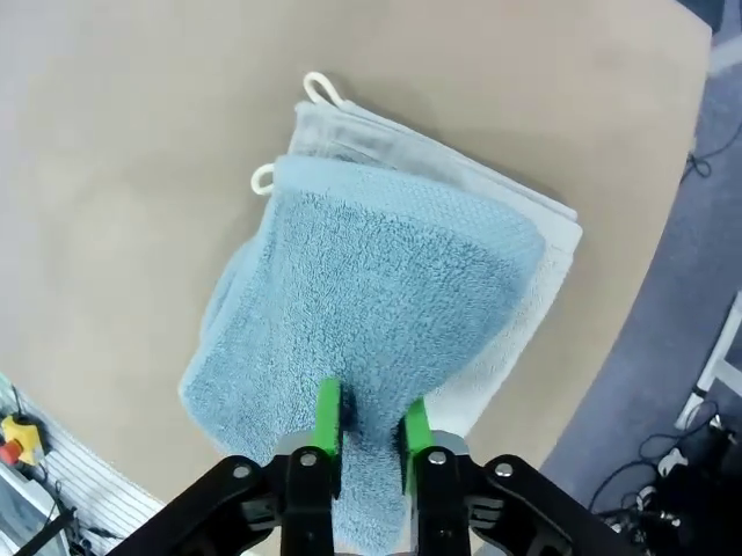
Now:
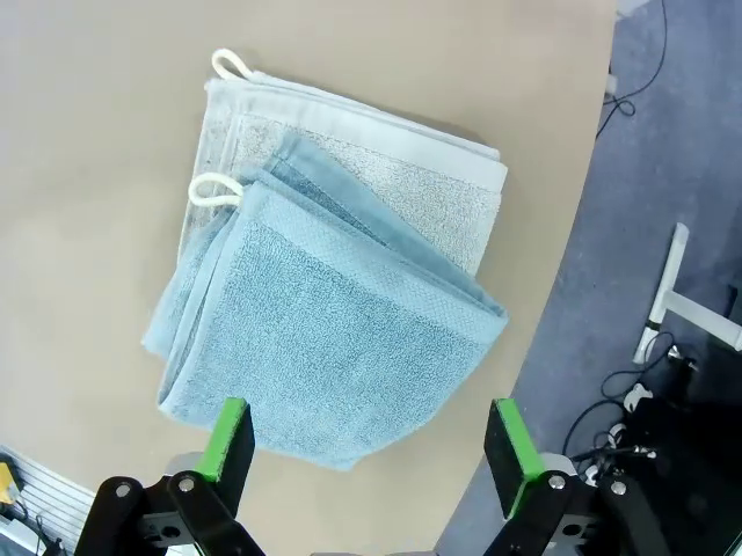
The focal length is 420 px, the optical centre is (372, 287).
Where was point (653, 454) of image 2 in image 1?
[677, 522]
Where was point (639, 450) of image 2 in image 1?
[665, 515]
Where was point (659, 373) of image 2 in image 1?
[697, 441]
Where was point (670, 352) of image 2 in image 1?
[712, 421]
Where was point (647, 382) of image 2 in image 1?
[684, 449]
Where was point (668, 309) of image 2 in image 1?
[717, 378]
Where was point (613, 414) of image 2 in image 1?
[646, 476]
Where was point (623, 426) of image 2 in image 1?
[653, 490]
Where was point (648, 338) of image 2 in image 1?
[693, 405]
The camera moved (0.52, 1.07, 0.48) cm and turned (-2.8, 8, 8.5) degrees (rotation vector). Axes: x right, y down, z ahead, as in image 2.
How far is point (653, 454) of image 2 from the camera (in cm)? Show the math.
Same point in image 1: (677, 522)
Lens distortion: too large to triangulate
Estimated depth ≈ 114.2 cm
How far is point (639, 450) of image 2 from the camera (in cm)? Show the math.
Same point in image 1: (665, 515)
Lens distortion: too large to triangulate
Estimated depth ≈ 120.3 cm
